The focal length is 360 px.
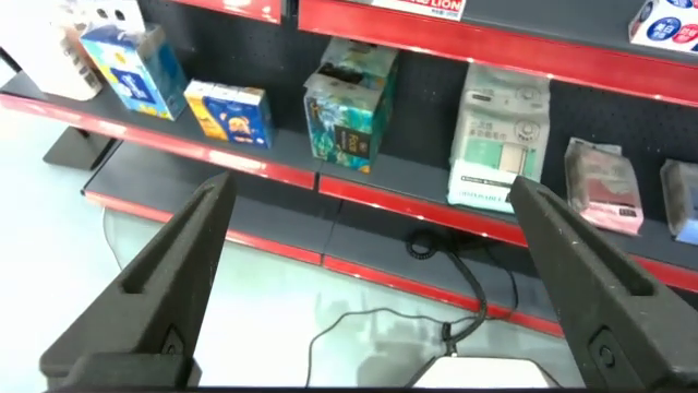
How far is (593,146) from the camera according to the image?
31.46 inches

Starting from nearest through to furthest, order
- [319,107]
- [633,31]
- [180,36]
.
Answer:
[633,31] → [319,107] → [180,36]

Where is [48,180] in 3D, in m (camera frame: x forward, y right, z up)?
(1.400, -1.222, 0.090)

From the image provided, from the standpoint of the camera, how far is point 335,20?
17.09 inches

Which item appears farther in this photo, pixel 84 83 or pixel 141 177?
pixel 141 177

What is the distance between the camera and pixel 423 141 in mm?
827

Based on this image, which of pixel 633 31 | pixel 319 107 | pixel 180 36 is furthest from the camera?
pixel 180 36

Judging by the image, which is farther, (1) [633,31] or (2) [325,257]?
(2) [325,257]

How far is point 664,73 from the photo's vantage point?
0.380 meters

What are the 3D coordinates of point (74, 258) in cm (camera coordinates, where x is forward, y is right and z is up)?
(124.4, -99.0, -19.7)

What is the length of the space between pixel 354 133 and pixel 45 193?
1407 millimetres

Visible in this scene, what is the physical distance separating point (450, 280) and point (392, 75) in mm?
619

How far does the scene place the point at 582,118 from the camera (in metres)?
0.813

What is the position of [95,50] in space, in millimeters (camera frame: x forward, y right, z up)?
(706, -521, 309)

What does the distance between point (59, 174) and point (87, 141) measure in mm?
171

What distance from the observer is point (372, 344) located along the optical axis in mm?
1094

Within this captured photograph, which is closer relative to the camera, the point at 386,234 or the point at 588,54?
the point at 588,54

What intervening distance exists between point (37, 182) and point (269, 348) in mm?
1181

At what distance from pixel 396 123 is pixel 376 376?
29.07 inches

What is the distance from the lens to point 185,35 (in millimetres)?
924

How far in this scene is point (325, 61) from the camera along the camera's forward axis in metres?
0.666

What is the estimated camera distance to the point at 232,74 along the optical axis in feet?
2.979

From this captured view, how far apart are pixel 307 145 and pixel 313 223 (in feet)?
1.164
